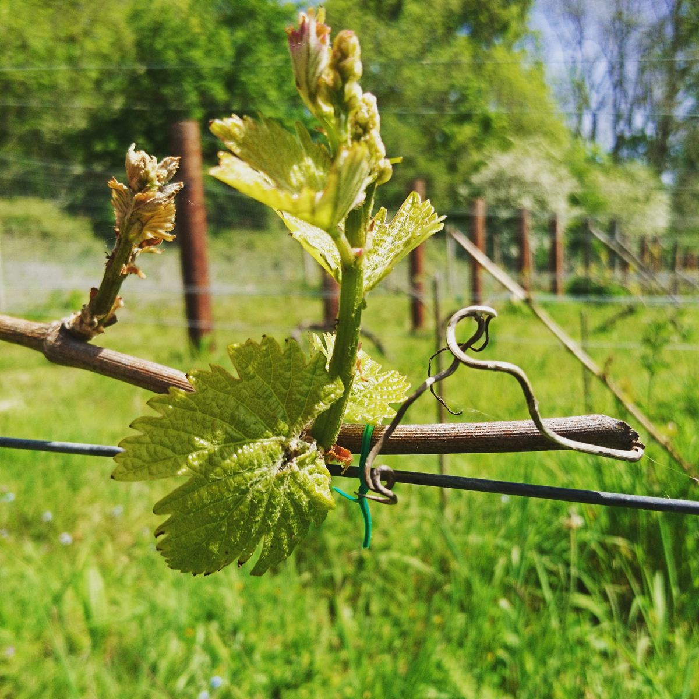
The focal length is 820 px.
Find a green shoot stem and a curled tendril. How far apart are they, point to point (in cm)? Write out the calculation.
Green shoot stem: pixel (345, 328), depth ≈ 20.8 cm
Curled tendril: pixel (472, 363), depth ≈ 22.7 cm
Difference across the image ≈ 3.6 cm
Depth difference = 22.7 − 20.8 = 1.9 cm
Straight-line distance = √(difference across the image² + depth difference²) = √(3.6² + 1.9²) = 4.1 cm
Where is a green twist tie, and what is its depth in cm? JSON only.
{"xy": [362, 485], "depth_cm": 26.1}
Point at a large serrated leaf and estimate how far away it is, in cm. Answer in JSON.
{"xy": [236, 458], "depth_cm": 21.9}
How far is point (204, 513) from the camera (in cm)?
22.1
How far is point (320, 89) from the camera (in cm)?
18.3
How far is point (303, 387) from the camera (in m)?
0.221
